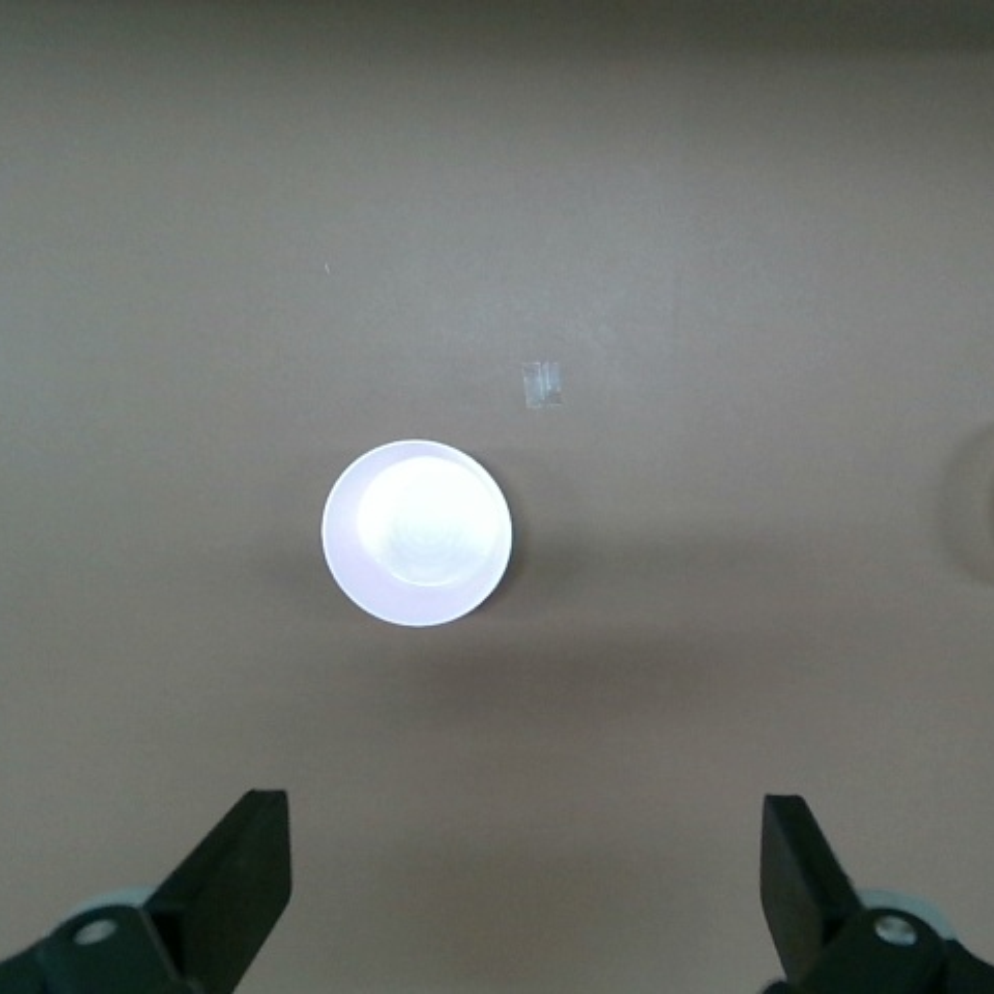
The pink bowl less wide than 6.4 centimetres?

No.

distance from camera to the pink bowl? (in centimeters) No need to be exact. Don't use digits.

Fifty-five centimetres.

